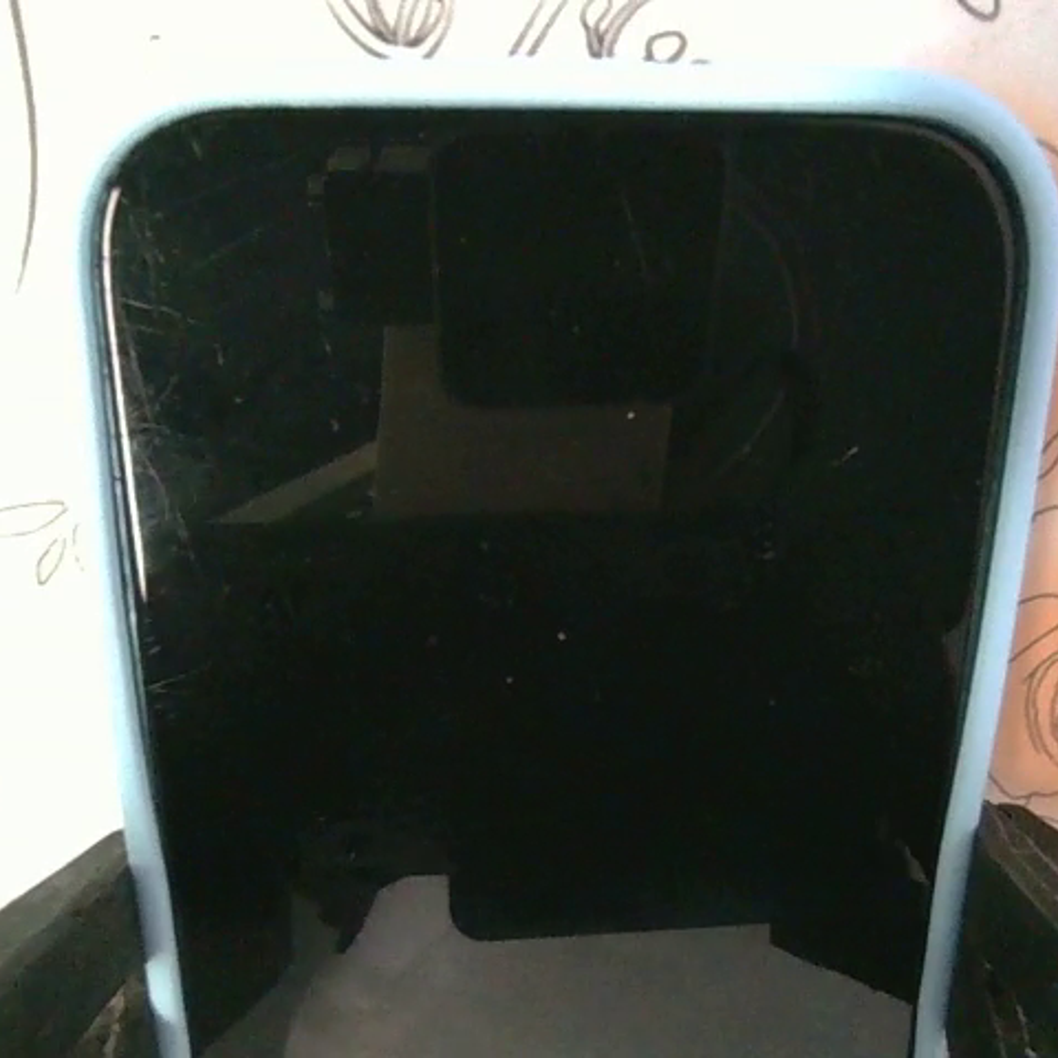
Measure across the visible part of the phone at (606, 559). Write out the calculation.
True span ≈ 8.1 cm
Opposite edges: (103, 561), (1022, 558)
Span in pixels = √((1022 - 103)² + (561 - 558)²) = 919 px
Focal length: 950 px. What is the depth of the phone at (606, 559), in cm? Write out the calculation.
Depth = focal length × true span / span in pixels = 950 × 8.1 / 919 = 8.4 cm
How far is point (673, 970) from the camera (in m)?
0.093
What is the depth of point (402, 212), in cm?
7.5
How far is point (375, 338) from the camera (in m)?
0.078
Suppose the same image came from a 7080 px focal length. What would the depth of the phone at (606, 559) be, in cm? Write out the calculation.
Depth = focal length × true span / span in pixels = 7080 × 8.1 / 919 = 62.4 cm
